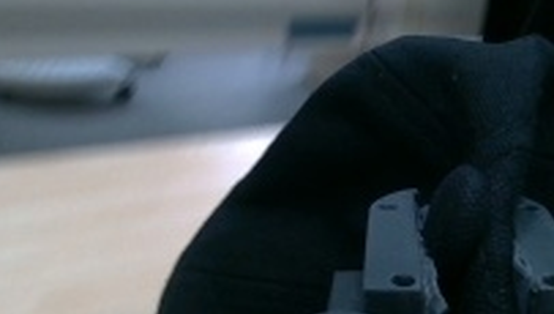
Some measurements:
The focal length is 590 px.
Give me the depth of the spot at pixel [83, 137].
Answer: About 165.4 centimetres
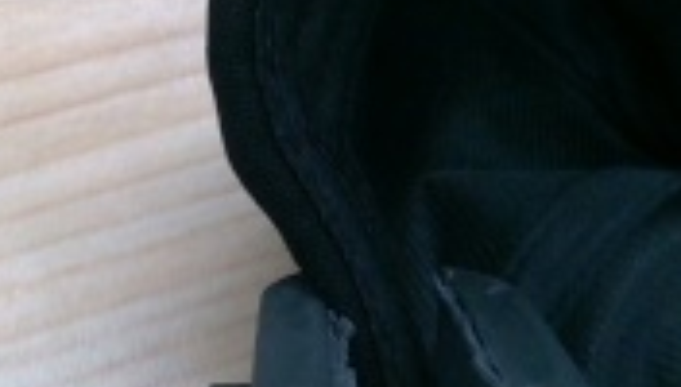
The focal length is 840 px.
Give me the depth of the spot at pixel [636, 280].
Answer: About 12.2 centimetres
